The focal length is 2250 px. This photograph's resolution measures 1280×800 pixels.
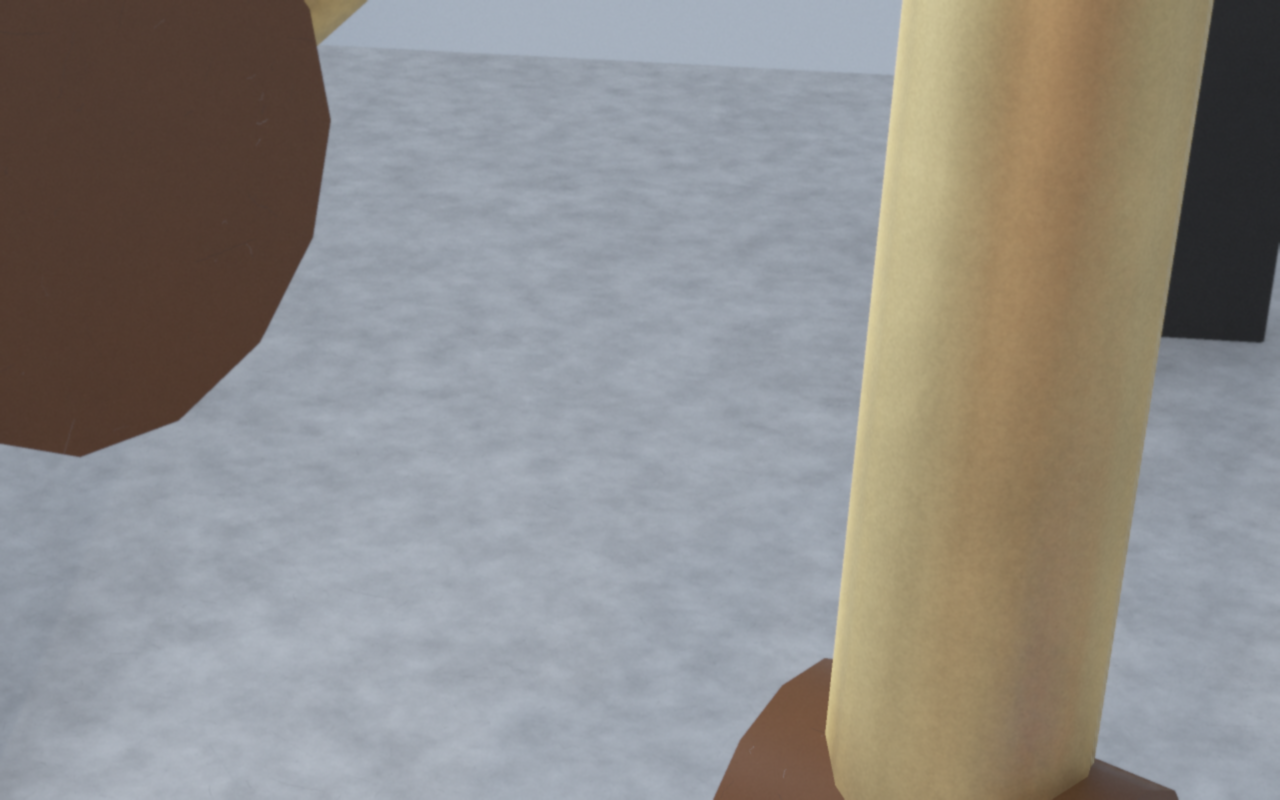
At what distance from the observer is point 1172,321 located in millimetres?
3412

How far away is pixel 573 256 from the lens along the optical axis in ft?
12.024

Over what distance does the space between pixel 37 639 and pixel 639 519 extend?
0.745 metres

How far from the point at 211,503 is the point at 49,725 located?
52.9 cm

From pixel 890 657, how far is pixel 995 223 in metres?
0.074

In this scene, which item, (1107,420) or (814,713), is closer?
(1107,420)

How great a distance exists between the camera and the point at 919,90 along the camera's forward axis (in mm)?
329

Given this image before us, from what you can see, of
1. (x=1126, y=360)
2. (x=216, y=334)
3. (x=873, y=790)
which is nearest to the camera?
(x=216, y=334)

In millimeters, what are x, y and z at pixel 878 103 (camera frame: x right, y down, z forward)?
(485, -603, 4571)

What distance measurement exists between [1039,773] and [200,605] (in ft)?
7.447

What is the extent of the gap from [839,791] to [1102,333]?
93 mm

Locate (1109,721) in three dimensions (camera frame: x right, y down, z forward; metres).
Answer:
(0.499, 0.342, 2.391)

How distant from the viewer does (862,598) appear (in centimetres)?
35.9

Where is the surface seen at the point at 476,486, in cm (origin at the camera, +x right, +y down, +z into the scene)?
(-20.8, 11.0, 286.1)

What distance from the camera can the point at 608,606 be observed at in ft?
8.475

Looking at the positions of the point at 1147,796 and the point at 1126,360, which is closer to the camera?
the point at 1126,360

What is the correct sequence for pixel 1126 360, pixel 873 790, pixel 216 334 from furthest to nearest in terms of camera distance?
pixel 873 790 > pixel 1126 360 > pixel 216 334

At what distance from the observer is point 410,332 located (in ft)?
10.941

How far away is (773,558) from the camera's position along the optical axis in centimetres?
270.8

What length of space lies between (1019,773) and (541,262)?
329.6 cm

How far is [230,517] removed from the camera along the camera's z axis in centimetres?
275.6

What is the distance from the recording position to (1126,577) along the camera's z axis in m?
2.696
